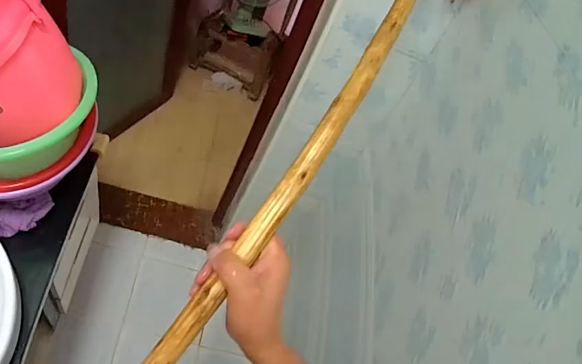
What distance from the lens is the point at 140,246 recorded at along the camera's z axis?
1.668m

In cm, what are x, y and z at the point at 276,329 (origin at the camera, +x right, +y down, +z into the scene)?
(-0.9, 14.2, 39.6)

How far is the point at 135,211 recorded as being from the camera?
1.680 metres

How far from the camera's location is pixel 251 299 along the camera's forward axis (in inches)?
14.62

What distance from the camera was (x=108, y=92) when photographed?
143.4cm

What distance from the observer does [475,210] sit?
0.662 metres

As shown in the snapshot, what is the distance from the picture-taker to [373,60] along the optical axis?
1.474 ft

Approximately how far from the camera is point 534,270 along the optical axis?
0.500 metres

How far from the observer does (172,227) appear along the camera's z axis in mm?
1819

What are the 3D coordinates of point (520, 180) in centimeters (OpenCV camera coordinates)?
(35.2, -0.1, 57.4)

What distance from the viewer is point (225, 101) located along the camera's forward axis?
2039 millimetres
